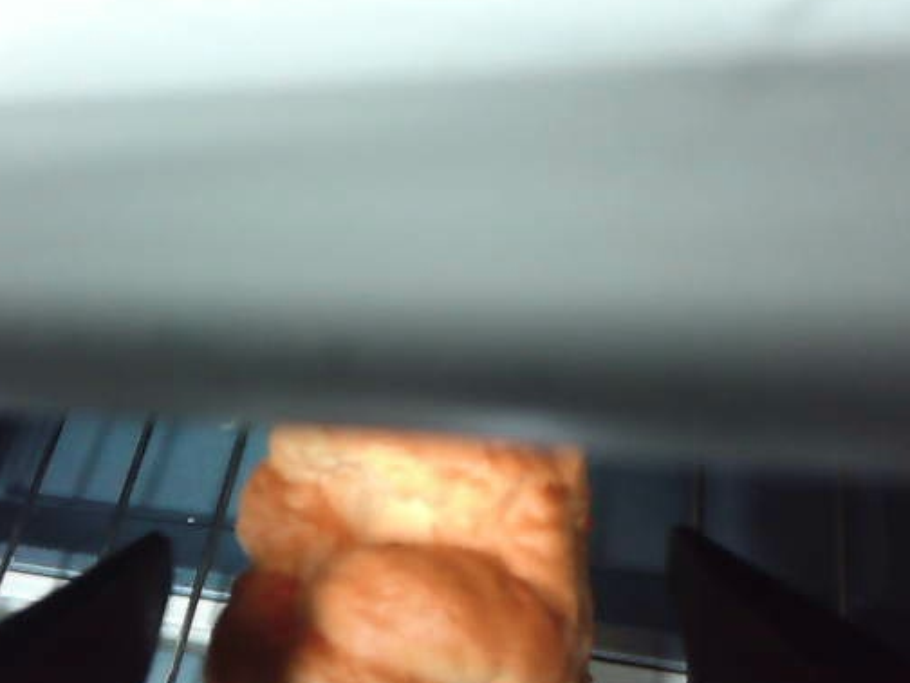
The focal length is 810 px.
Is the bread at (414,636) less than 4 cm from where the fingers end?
Yes

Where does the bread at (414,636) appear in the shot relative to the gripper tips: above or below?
Below

